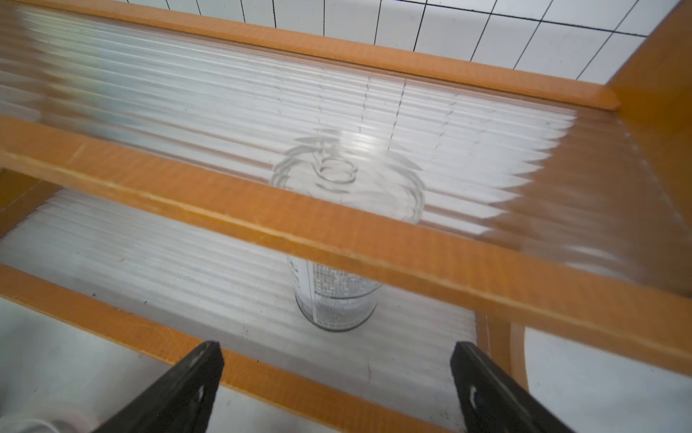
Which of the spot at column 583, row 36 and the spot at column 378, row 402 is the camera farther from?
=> I'd go with the spot at column 583, row 36.
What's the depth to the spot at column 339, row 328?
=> Maybe 194 millimetres.
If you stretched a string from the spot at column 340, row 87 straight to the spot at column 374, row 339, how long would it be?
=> approx 181 millimetres
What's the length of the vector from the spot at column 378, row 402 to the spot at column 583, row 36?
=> Estimated: 439 millimetres.
